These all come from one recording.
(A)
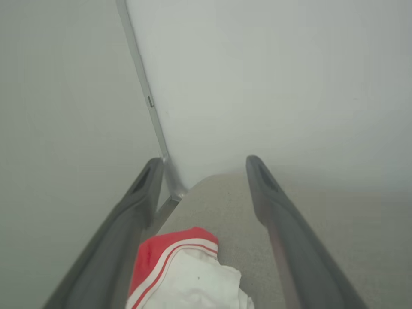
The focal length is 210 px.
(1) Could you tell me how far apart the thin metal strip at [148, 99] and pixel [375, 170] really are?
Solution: 658 mm.
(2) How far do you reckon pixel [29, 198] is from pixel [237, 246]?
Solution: 419 mm.
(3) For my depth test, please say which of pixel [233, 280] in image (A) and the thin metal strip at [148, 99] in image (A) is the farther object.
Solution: The thin metal strip at [148, 99] in image (A).
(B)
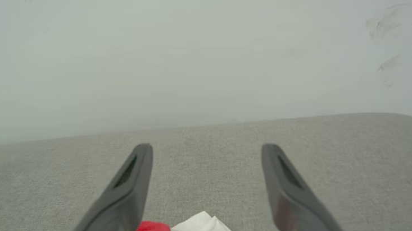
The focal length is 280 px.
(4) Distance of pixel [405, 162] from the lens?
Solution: 354 mm.
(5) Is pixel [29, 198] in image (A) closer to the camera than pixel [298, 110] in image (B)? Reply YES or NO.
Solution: YES.
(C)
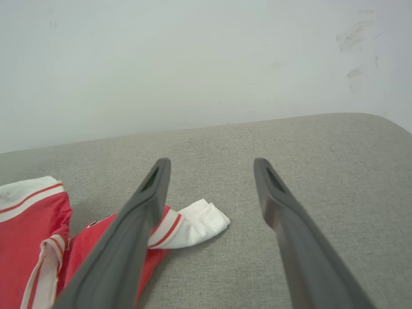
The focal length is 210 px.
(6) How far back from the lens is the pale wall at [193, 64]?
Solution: 556 mm.
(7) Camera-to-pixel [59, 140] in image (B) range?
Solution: 531 mm.
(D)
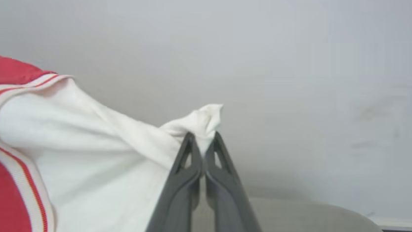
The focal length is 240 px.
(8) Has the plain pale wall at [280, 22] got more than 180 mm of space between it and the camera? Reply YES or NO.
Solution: YES.
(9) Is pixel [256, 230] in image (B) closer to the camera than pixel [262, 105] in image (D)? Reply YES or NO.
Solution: YES.
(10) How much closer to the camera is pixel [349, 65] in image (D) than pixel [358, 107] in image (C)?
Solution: 191 mm.
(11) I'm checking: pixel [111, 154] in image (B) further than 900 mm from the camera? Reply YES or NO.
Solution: NO.
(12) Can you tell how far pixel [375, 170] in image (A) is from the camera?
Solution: 482 mm.
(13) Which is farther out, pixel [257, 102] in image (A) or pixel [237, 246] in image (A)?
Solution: Pixel [257, 102] in image (A).
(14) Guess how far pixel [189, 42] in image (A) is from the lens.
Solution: 545 mm.
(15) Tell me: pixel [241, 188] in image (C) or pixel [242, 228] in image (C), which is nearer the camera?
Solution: Pixel [242, 228] in image (C).
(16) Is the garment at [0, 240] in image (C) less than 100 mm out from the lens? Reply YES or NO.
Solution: NO.
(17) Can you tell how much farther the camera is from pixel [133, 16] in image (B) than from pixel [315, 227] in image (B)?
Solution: 524 mm.
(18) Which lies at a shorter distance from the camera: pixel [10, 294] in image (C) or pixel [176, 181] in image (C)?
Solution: Pixel [10, 294] in image (C).
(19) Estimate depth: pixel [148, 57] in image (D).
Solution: 417 mm.
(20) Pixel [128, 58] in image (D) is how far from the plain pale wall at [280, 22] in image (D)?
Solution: 258 mm.
